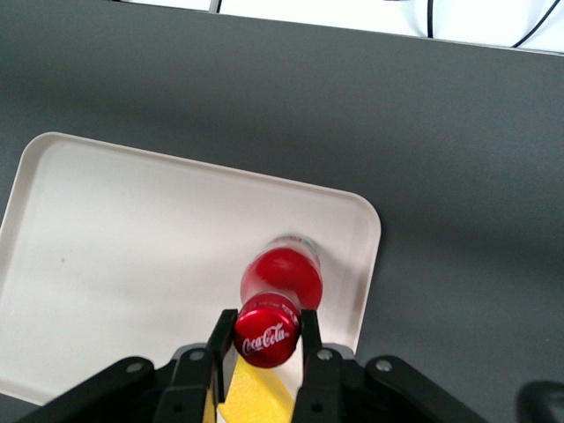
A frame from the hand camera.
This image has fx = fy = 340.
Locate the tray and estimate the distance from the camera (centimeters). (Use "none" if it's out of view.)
(x=132, y=247), 34 centimetres

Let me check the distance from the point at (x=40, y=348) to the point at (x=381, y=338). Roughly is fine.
~34 centimetres.

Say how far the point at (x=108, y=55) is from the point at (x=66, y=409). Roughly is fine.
~38 centimetres.

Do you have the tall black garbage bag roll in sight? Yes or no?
No.

